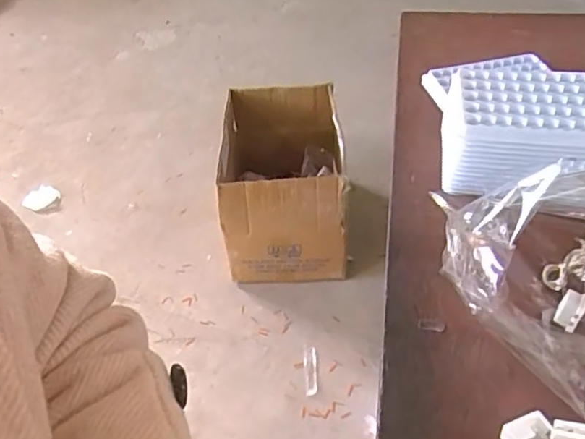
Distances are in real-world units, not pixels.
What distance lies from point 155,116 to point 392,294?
154.3cm

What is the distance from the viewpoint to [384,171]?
1.708m

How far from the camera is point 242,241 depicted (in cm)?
121.0

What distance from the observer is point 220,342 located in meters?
1.234

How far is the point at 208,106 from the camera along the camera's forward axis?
1.834 meters

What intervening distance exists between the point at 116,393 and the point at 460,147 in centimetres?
30.8

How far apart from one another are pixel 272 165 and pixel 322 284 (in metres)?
0.343

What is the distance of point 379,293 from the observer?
129.2cm

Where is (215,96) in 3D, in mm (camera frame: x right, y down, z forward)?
(-263, -417, 1833)

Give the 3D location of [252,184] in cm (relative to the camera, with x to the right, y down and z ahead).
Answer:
(-8.2, -7.2, 112.1)

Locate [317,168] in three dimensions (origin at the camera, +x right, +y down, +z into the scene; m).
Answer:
(0.053, -0.110, 1.181)

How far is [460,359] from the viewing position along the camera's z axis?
372 millimetres

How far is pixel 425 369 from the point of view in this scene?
0.369m

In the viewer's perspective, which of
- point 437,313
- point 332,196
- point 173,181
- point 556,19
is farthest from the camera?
point 173,181

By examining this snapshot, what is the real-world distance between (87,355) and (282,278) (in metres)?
0.989

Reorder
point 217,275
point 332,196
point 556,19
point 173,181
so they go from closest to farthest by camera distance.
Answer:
point 556,19 < point 332,196 < point 217,275 < point 173,181

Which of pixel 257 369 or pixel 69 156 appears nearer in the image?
pixel 257 369

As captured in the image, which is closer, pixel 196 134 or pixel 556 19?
pixel 556 19

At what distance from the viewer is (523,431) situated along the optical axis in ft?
1.059

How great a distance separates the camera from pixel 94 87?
198.6 cm

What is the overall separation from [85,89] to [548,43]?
1.727 meters

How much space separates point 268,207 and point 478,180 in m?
0.733

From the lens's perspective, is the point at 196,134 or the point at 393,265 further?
the point at 196,134
